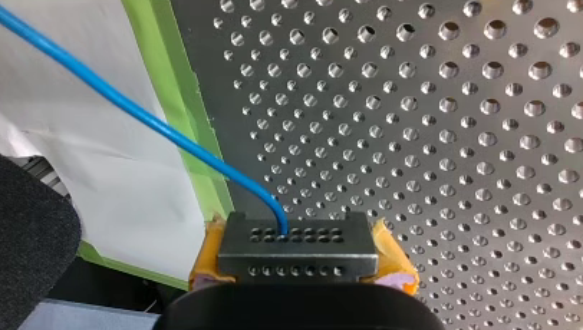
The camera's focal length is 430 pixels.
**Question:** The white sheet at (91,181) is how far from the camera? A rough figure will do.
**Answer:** 49 cm

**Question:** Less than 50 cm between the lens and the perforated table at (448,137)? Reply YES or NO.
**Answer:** YES

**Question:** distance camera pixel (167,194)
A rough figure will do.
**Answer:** 41 cm

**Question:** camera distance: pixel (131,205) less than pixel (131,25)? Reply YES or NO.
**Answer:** NO

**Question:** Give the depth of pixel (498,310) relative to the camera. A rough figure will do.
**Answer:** 31 cm

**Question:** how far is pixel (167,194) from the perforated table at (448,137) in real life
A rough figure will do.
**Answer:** 27 cm

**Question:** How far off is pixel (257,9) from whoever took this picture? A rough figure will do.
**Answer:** 24 cm

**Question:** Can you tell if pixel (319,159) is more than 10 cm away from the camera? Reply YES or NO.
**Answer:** YES

